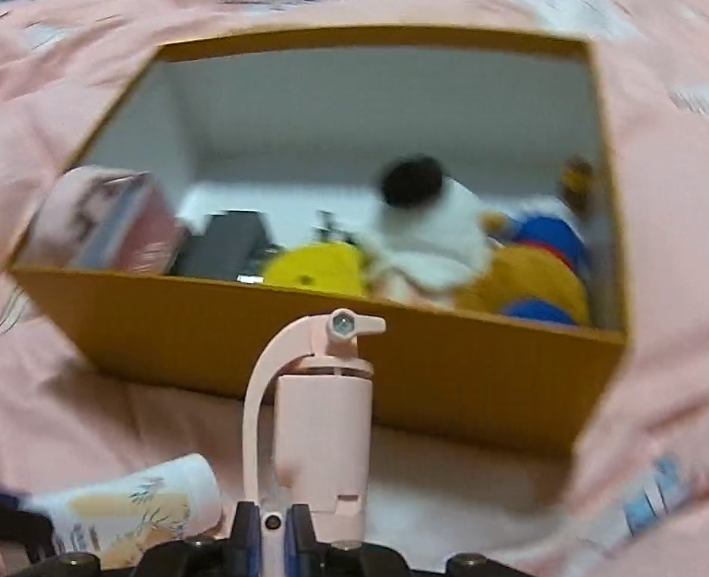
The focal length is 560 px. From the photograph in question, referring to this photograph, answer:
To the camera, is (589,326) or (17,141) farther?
(17,141)

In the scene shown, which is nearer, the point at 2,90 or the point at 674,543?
the point at 674,543

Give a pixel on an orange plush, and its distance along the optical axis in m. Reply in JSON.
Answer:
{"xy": [535, 282], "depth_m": 0.245}

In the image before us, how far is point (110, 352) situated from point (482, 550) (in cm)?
23.5

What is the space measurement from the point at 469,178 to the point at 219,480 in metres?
0.265

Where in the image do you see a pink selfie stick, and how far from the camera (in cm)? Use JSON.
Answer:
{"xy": [323, 418], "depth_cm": 15.5}

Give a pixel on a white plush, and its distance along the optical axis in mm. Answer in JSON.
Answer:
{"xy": [429, 228], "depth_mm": 272}

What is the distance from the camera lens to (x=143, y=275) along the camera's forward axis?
23.8 centimetres

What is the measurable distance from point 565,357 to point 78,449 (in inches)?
10.25

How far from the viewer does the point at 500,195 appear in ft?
1.264

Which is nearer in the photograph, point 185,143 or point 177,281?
point 177,281

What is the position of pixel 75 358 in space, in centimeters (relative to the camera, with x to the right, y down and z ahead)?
(-18.2, 4.2, 34.0)

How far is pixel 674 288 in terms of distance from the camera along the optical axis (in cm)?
29.8

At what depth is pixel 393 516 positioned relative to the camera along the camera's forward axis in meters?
0.261

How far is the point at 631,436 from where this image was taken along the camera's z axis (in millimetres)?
254

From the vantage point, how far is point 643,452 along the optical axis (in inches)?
9.67

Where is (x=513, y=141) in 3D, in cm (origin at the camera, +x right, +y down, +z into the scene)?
(11.4, -10.6, 38.7)

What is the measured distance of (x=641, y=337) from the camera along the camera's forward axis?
29.0 centimetres

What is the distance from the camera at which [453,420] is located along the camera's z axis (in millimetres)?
266

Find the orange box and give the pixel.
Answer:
[361, 350]

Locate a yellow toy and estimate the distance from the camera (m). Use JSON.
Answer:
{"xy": [315, 266], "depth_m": 0.274}

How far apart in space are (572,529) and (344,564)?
0.621 ft
